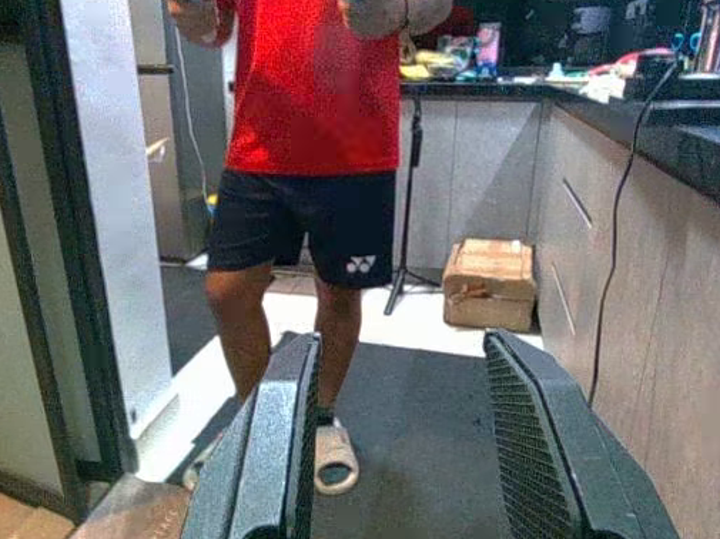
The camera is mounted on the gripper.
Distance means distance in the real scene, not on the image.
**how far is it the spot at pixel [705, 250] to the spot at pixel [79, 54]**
1073 mm.

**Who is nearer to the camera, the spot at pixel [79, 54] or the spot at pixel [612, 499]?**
The spot at pixel [612, 499].

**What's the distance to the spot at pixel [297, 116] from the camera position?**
1081 mm.

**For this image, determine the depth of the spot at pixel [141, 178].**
1296 mm.

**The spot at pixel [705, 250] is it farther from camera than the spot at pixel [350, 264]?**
No.

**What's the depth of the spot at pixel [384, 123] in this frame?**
1107 mm.

